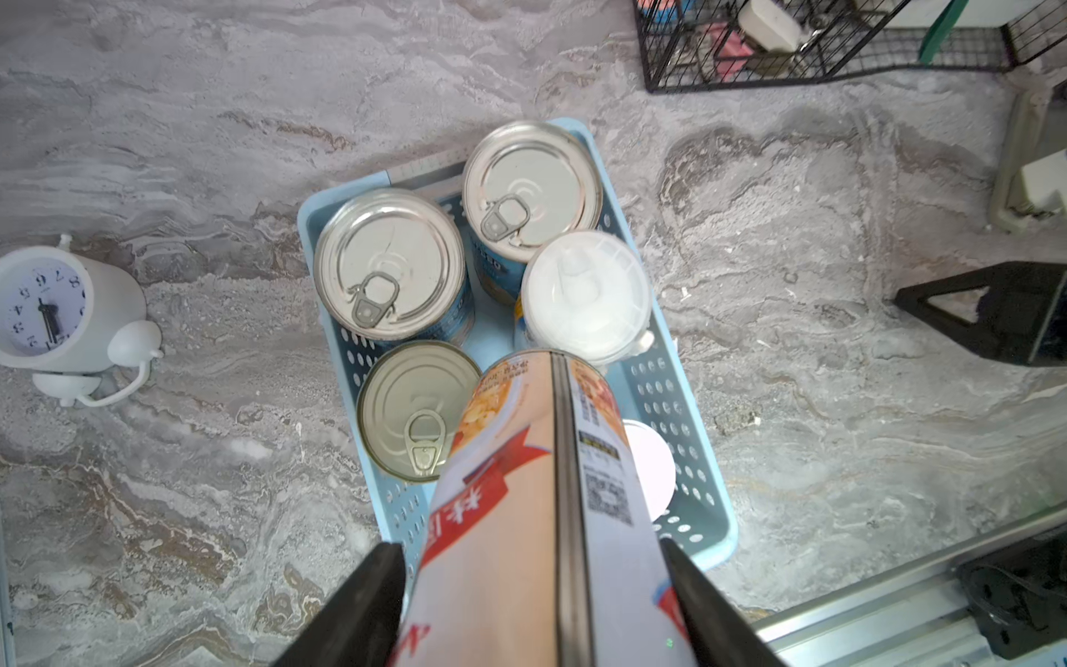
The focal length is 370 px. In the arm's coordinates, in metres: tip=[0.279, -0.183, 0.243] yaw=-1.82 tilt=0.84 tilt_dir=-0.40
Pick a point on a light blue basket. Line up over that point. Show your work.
Light blue basket: pixel (650, 385)
Spot straight below the gripper: (525, 550)
Offset right in the image ≈ 0.120 m
Offset up in the image ≈ 0.081 m
Image right, in the arm's axes = (cos(yaw), sin(yaw)) = (cos(-1.82), sin(-1.82)) = (-0.247, -0.969)
Image up, in the arm's axes = (-sin(yaw), cos(yaw)) = (0.969, -0.247)
Move = offset right × image right + offset up × image up = 0.120 × (-0.247, -0.969) + 0.081 × (0.969, -0.247) = (0.049, -0.136) m
Goal = tip + move = (0.279, -0.183) + (0.049, -0.136) = (0.328, -0.319) m
Length of the move = √(0.049² + (-0.136)²) = 0.145 m
Lined up before moving (within 0.02 m)? 0.145 ≥ 0.02, so no
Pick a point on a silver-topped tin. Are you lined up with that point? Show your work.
Silver-topped tin: pixel (390, 269)
Spot straight below the gripper: (525, 550)
Offset right in the image ≈ -0.060 m
Offset up in the image ≈ 0.119 m
Image right, in the arm's axes = (cos(yaw), sin(yaw)) = (cos(-1.82), sin(-1.82)) = (-0.247, -0.969)
Image up, in the arm's axes = (-sin(yaw), cos(yaw)) = (0.969, -0.247)
Move = offset right × image right + offset up × image up = -0.060 × (-0.247, -0.969) + 0.119 × (0.969, -0.247) = (0.130, 0.029) m
Goal = tip + move = (0.279, -0.183) + (0.130, 0.029) = (0.409, -0.154) m
Length of the move = √(0.130² + 0.029²) = 0.133 m
Lined up (within 0.02 m)? 0.133 ≥ 0.02, so no
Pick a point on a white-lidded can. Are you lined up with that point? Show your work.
White-lidded can: pixel (583, 309)
Spot straight below the gripper: (525, 550)
Offset right in the image ≈ 0.036 m
Offset up in the image ≈ 0.087 m
Image right, in the arm's axes = (cos(yaw), sin(yaw)) = (cos(-1.82), sin(-1.82)) = (-0.247, -0.969)
Image up, in the arm's axes = (-sin(yaw), cos(yaw)) = (0.969, -0.247)
Move = offset right × image right + offset up × image up = 0.036 × (-0.247, -0.969) + 0.087 × (0.969, -0.247) = (0.075, -0.056) m
Goal = tip + move = (0.279, -0.183) + (0.075, -0.056) = (0.354, -0.239) m
Length of the move = √(0.075² + (-0.056)²) = 0.094 m
Lined up (within 0.02 m)? 0.094 ≥ 0.02, so no
